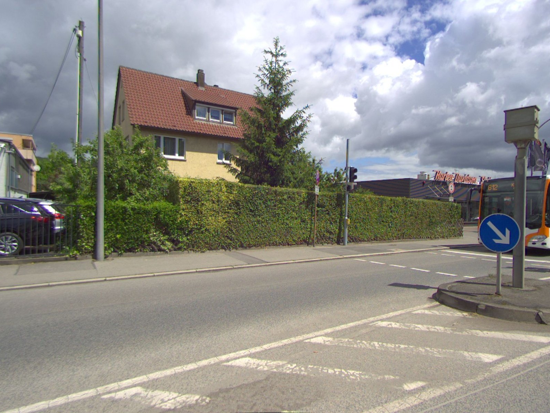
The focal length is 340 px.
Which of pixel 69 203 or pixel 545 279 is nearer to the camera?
pixel 545 279

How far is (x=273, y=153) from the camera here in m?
16.3

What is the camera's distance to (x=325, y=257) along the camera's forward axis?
34.7 ft

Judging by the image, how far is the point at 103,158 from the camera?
31.9 feet

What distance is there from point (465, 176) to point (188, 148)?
28317 millimetres

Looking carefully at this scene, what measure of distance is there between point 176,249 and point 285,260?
3.36m

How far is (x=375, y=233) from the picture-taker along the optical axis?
1553 cm

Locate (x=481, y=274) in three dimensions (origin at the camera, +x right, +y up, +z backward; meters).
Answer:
(4.33, -1.36, -7.06)

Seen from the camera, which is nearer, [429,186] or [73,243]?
[73,243]

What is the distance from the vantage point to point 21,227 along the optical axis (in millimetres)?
8798

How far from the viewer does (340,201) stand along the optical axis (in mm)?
14182

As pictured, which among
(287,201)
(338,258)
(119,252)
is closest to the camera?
(119,252)

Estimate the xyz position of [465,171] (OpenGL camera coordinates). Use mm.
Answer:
(19892, 3452, -35286)

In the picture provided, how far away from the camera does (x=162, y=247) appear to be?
1009 cm

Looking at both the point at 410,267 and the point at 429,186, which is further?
the point at 429,186

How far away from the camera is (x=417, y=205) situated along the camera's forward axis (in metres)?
17.2

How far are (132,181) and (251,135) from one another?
7.28 metres

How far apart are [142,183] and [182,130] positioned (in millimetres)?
13609

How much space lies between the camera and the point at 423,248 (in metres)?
13.4

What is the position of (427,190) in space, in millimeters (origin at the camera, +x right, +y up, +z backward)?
(14342, 1407, -31944)

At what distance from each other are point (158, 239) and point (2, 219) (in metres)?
3.66

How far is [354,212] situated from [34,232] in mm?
11372

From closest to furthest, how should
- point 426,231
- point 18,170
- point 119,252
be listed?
1. point 119,252
2. point 426,231
3. point 18,170
